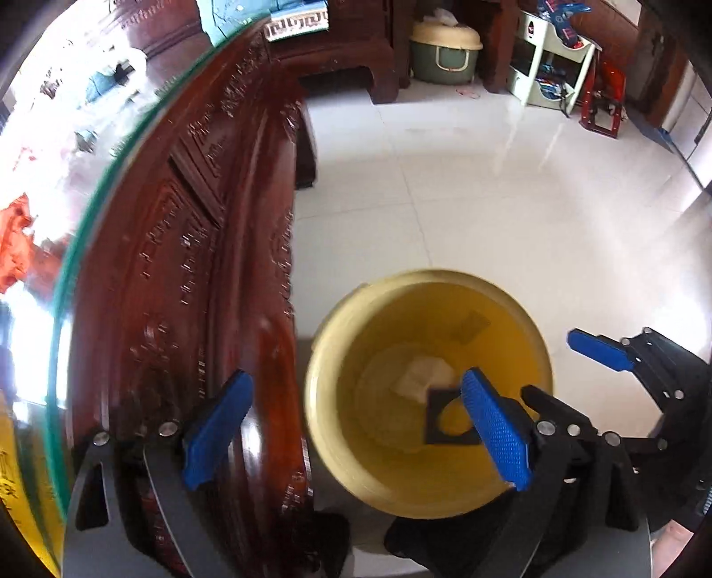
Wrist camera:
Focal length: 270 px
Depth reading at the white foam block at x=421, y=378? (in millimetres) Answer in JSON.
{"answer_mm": 482}
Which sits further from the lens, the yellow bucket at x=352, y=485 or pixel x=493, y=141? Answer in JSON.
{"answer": "pixel x=493, y=141"}
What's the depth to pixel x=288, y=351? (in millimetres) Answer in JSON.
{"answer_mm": 267}
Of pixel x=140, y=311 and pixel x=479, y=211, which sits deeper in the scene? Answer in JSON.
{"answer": "pixel x=479, y=211"}
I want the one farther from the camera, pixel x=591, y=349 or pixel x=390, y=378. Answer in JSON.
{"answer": "pixel x=390, y=378"}
